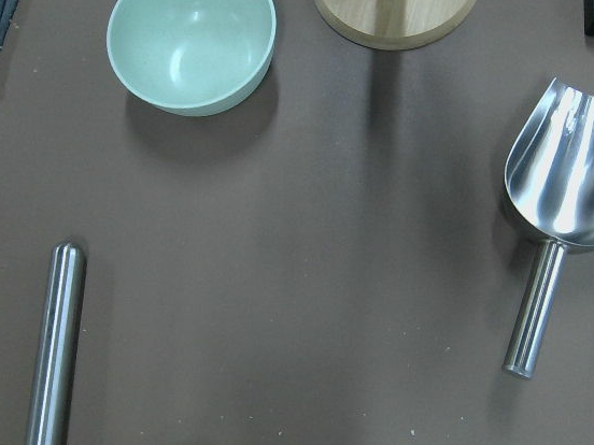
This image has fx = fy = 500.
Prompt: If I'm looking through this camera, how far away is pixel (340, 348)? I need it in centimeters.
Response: I'd estimate 37.4 centimeters.

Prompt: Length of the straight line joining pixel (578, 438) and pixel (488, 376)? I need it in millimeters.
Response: roughly 72 millimeters

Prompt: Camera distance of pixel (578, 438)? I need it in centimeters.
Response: 33.9 centimeters.

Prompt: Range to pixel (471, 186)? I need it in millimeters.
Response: It's roughly 391 millimeters from the lens.

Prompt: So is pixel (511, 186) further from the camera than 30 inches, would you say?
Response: no

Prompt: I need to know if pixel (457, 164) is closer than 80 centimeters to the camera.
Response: yes

